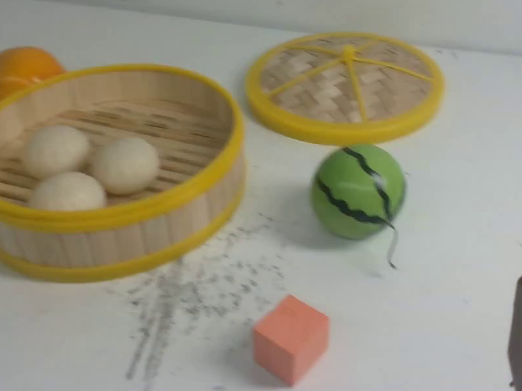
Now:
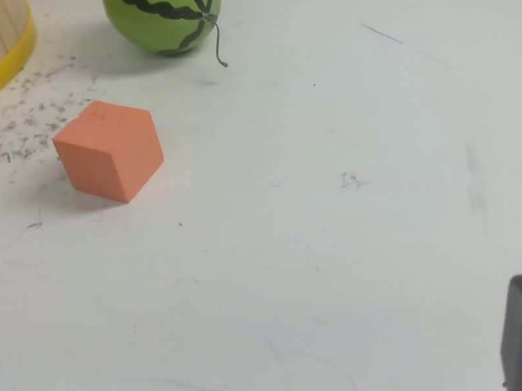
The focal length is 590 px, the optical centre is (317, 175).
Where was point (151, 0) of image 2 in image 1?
[351, 207]
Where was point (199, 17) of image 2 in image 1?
[383, 223]
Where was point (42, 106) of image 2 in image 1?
[239, 264]
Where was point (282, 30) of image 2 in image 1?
[450, 234]
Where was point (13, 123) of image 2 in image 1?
[215, 276]
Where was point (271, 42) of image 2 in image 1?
[438, 246]
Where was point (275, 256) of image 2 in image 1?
out of view
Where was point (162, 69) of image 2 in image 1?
[340, 251]
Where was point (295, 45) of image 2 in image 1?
[459, 256]
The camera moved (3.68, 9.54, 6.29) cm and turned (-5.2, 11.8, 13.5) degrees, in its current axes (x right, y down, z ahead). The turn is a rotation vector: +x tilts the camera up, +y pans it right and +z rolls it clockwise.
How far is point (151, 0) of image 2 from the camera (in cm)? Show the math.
In image 1: (351, 207)
Lens distortion: small
With the camera's turn undone = (351, 207) rotated by (5.2, -11.8, -13.5) degrees = (230, 159)
Disparity in y = 159 - 0 = 159 px
Pixels from centre = 159 - 175 = -16 px
Depth = (focal length * move down - pixels from centre * move ahead) / disparity = (590 * 9.54 - (-16) * 6.29) / 159 = (5628.6 - (-100.64)) / 159 = 5729.24 / 159 = 36.0 cm
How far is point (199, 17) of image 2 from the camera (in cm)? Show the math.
In image 1: (383, 223)
Lens distortion: small
With the camera's turn undone = (383, 223) rotated by (5.2, -11.8, -13.5) degrees = (265, 167)
Disparity in y = 167 - 17 = 150 px
Pixels from centre = 167 - 175 = -8 px
Depth = (focal length * move down - pixels from centre * move ahead) / disparity = (590 * 9.54 - (-8) * 6.29) / 150 = (5628.6 - (-50.32)) / 150 = 5678.92 / 150 = 37.9 cm
